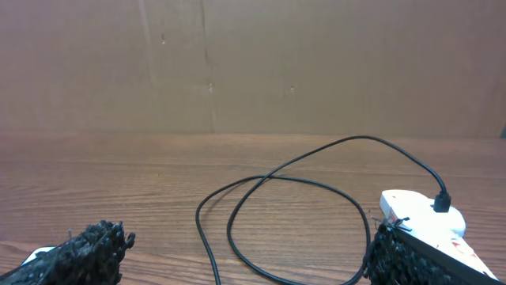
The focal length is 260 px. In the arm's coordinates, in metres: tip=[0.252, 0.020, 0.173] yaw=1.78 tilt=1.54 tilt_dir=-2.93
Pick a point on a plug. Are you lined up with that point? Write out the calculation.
Plug: at (443, 199)
Spot straight below the gripper: below the picture
Gap right in the picture ≈ 0.205 m
Gap up in the picture ≈ 0.152 m
Picture right, in the arm's axes = (cos(yaw), sin(yaw)) = (cos(1.78), sin(1.78)) = (-0.208, 0.978)
Picture up, in the arm's axes = (-sin(yaw), cos(yaw)) = (-0.978, -0.208)
Move = gap right × picture right + gap up × picture up = 0.205 × (-0.208, 0.978) + 0.152 × (-0.978, -0.208) = (-0.191, 0.169) m
New position = tip + move = (0.252, 0.020) + (-0.191, 0.169) = (0.061, 0.189) m
Length of the move = √((-0.191)² + 0.169²) = 0.255 m
Lined up (within 0.02 m)? 0.255 ≥ 0.02, so no
